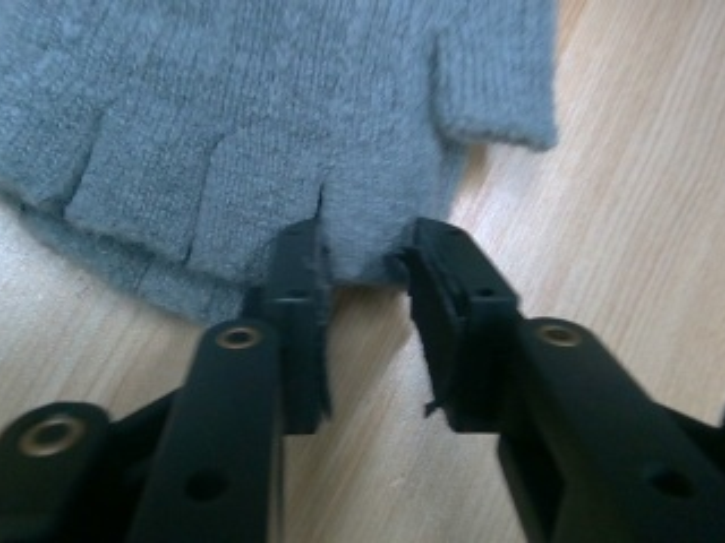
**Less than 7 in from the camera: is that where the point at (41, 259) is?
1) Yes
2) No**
1) Yes

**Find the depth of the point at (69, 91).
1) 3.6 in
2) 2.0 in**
1) 3.6 in

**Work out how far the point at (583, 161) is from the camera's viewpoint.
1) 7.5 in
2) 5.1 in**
2) 5.1 in

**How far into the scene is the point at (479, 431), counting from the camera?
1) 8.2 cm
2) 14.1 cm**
1) 8.2 cm

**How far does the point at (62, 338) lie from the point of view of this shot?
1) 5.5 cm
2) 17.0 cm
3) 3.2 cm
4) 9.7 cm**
4) 9.7 cm

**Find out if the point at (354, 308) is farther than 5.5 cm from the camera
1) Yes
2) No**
1) Yes

